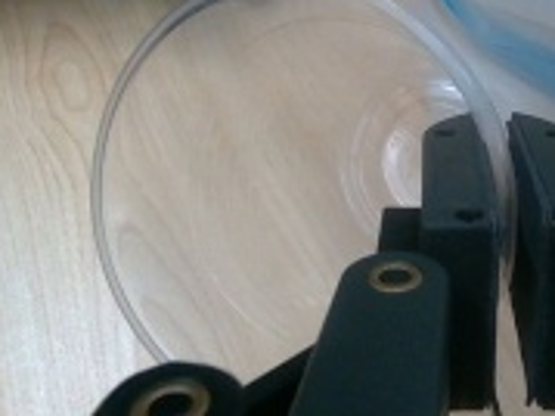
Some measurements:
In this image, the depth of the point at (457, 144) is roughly 4.0 inches.
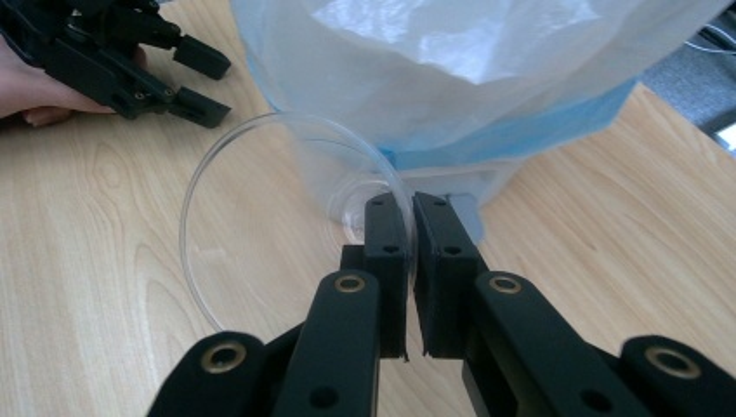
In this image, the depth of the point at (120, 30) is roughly 10.4 inches.
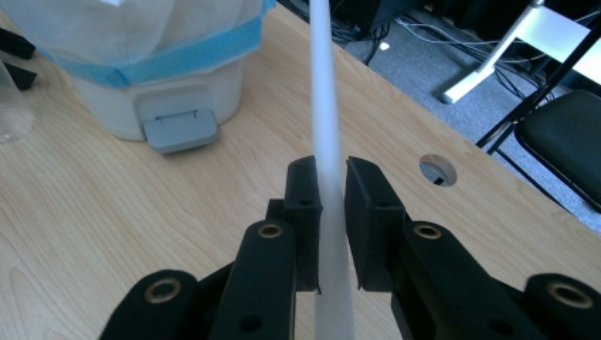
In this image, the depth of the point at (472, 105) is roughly 58.4 inches.
